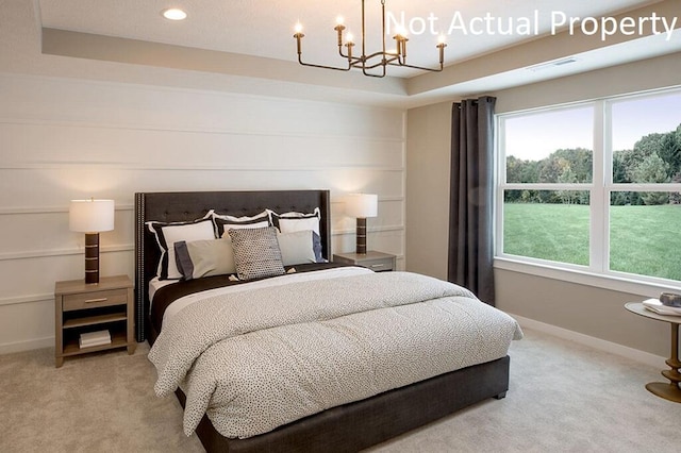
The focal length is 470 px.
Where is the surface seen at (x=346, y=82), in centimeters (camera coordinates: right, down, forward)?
(6, -137, 449)

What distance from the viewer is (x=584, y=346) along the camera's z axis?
4008 millimetres

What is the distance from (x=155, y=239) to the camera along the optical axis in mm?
4098

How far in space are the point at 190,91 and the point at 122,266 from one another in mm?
1710

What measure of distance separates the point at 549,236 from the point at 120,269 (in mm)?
3991

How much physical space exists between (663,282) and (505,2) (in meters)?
2.45

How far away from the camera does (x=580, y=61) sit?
360 cm

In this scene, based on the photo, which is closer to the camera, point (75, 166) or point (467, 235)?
point (75, 166)

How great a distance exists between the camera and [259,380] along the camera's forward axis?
6.82 feet

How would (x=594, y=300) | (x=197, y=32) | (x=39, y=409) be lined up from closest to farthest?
(x=39, y=409)
(x=197, y=32)
(x=594, y=300)

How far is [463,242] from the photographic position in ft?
16.4

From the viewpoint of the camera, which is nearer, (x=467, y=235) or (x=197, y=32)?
(x=197, y=32)

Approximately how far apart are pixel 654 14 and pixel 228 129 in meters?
3.50

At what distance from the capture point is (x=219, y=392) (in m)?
2.05

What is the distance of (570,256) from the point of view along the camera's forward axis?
432 centimetres

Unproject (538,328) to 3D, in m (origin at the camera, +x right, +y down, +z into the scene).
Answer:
(1.87, 0.96, 4.44)

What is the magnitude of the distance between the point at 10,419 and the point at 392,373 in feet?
7.36

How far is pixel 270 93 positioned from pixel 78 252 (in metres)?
2.24

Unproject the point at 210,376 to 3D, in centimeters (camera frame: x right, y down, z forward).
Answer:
(-58, 67, 210)

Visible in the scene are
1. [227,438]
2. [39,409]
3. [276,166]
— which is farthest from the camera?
[276,166]

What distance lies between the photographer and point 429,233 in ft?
18.2

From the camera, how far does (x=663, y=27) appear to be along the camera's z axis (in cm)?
291

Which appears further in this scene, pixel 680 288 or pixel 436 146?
pixel 436 146
